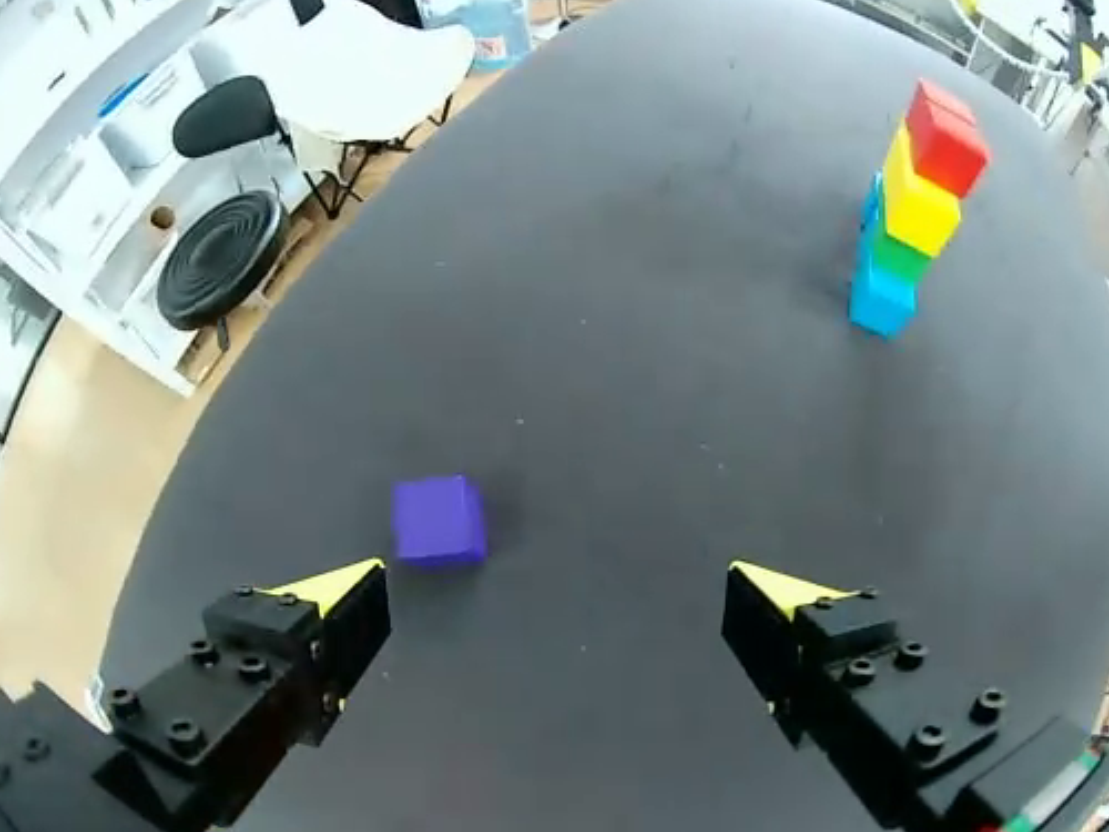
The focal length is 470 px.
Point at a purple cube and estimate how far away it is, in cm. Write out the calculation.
Pixel: (438, 520)
Edge pixels: (435, 478), (441, 565)
Apparent size = √((441 − 435)² + (565 − 478)²) = 87 px
Physical size ≈ 3.5 cm
Depth = focal length × physical size ÷ apparent size = 470 × 3.5 ÷ 87 = 18.9 cm
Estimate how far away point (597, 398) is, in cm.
22.1
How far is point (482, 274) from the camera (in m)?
0.26
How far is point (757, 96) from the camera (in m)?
0.32
